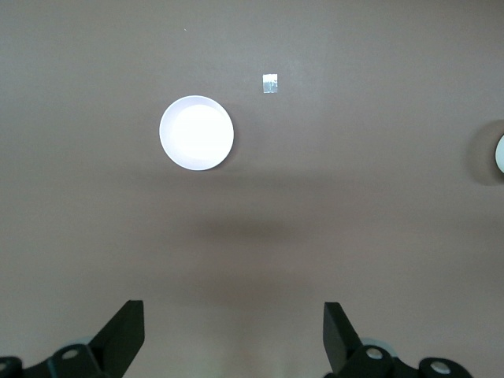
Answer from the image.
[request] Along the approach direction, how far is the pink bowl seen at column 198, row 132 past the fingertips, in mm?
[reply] I'd say 383 millimetres.
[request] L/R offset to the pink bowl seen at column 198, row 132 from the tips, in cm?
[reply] Should be 8.9 centimetres left.
